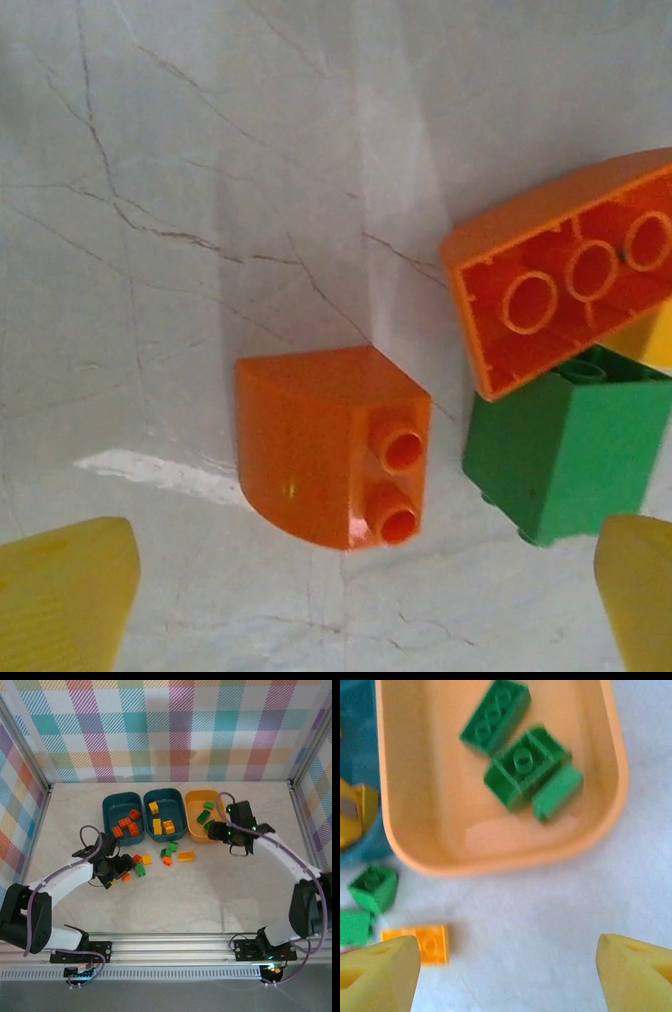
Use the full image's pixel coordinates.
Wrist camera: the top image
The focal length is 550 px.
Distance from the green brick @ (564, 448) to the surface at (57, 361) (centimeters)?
Roughly 10.2 centimetres
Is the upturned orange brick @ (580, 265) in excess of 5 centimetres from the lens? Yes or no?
Yes
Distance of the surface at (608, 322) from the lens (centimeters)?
Roughly 11.9 centimetres
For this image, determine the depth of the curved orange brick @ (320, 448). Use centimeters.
Roughly 10.0 centimetres
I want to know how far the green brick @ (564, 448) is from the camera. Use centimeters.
Roughly 11.3 centimetres
